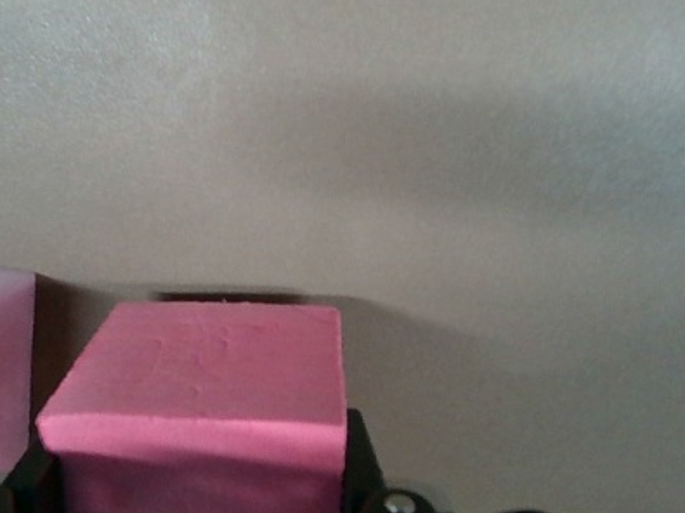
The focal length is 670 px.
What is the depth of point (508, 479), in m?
0.198
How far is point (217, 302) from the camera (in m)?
0.198
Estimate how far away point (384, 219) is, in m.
0.188
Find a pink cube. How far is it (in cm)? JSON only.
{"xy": [193, 427], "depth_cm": 12.7}
